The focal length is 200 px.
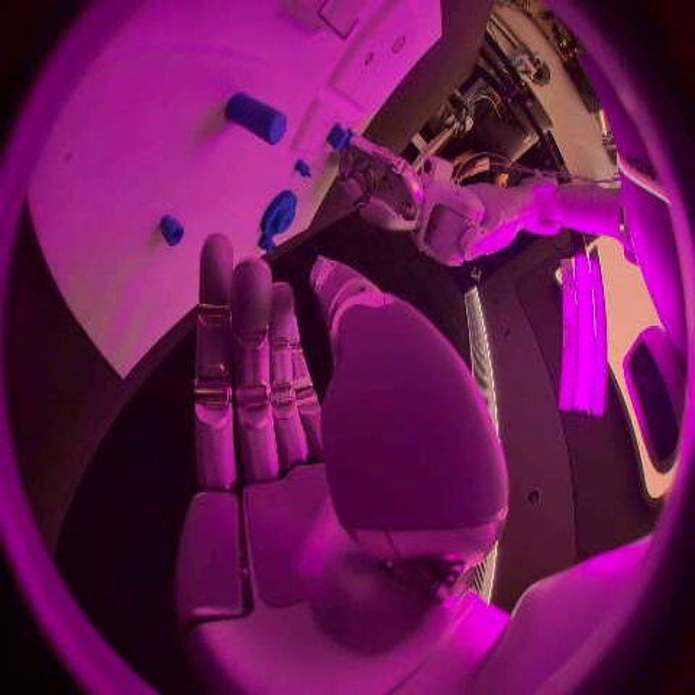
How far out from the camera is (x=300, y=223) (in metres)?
0.356

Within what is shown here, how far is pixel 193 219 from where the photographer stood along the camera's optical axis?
11.9 cm

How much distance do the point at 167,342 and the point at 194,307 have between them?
2.16 inches

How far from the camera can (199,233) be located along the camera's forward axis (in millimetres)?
138

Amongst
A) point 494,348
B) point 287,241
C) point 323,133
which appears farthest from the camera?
point 494,348

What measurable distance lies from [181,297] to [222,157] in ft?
0.437

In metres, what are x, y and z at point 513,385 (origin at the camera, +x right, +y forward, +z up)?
(1.537, 1.350, -0.276)

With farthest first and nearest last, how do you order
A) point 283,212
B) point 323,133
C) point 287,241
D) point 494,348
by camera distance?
point 494,348
point 287,241
point 283,212
point 323,133

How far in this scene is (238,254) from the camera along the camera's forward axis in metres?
0.230

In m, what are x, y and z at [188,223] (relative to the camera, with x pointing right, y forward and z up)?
(-0.125, 0.118, 0.081)

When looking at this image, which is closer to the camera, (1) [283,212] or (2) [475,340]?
(1) [283,212]

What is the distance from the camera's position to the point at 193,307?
8.29 inches

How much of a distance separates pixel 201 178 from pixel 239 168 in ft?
0.129

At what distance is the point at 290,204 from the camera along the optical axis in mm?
230

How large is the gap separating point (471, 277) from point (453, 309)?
0.670 m

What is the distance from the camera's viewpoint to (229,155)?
0.106 meters

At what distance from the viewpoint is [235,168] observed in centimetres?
12.3

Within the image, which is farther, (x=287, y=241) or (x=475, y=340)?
(x=475, y=340)

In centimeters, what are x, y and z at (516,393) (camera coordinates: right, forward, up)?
(152.5, 129.8, -32.1)

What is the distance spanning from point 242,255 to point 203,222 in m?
0.113

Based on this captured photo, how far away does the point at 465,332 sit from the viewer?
2028mm

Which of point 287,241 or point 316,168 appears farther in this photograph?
point 287,241

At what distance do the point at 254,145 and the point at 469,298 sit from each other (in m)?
2.795
